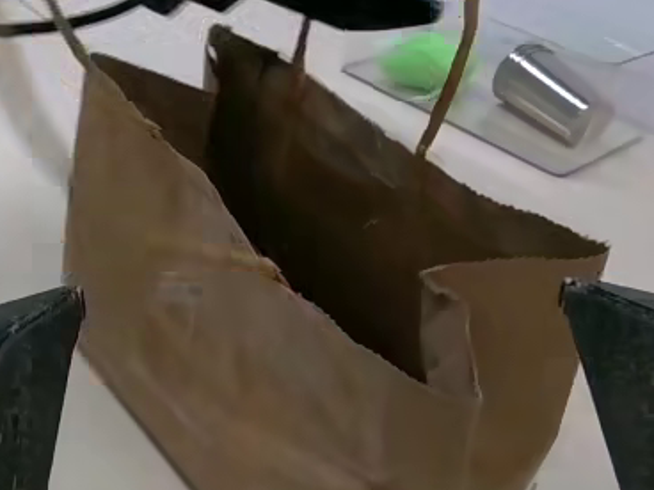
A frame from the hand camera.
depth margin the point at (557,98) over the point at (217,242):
409 mm
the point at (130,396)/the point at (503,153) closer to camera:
The point at (130,396)
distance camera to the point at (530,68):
638 mm
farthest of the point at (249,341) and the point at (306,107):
The point at (306,107)
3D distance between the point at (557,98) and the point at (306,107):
419 mm
